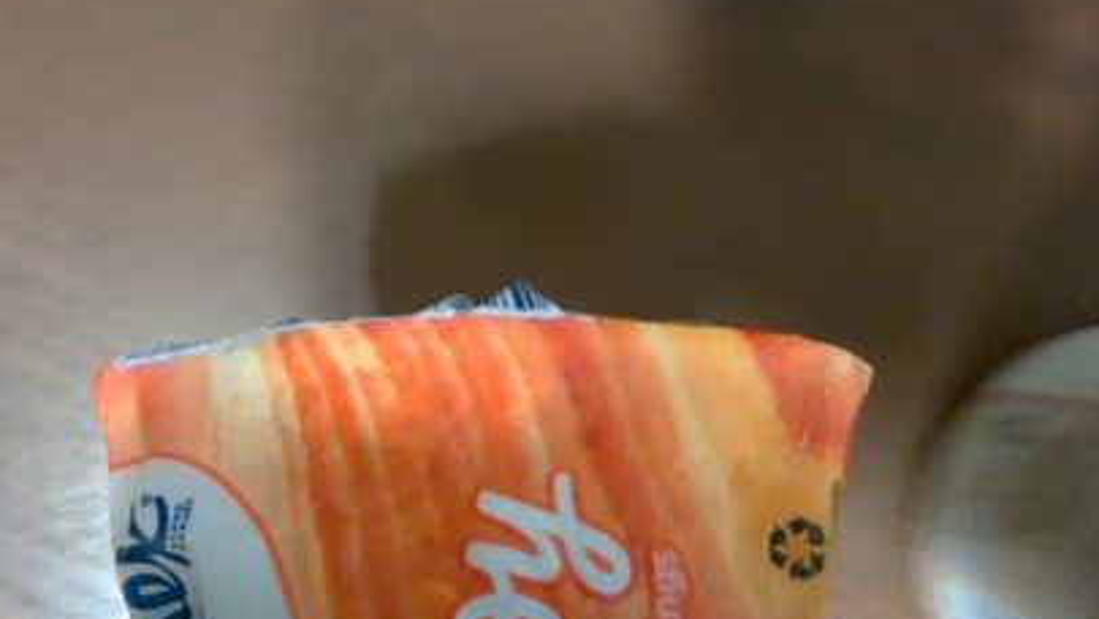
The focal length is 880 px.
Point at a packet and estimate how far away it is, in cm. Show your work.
Pixel: (476, 506)
Edge pixels: (115, 538), (828, 538)
Size in pixels = 828 − 115 = 713 px
True size ≈ 5.5 cm
Depth = focal length × true size / size in pixels = 880 × 5.5 / 713 = 6.8 cm
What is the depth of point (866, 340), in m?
0.141
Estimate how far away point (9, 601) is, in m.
0.144
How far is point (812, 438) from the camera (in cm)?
6.8
